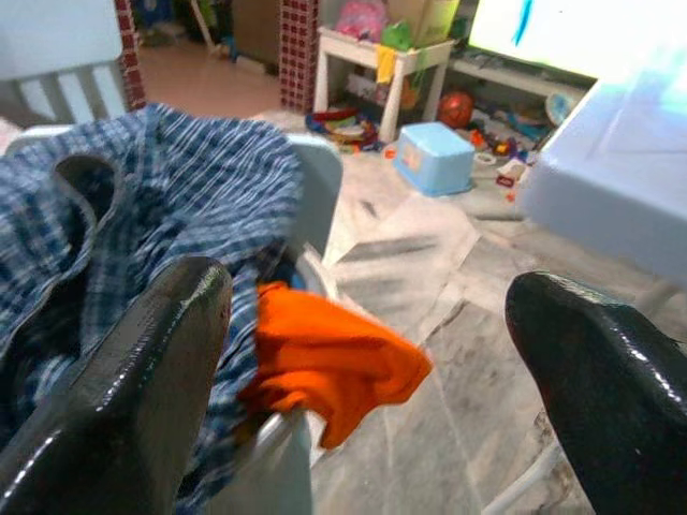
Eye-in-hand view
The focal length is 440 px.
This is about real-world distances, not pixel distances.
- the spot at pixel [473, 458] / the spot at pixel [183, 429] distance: 97.8 cm
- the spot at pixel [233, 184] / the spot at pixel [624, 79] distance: 45.3 cm
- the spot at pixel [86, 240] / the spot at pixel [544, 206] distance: 31.4 cm
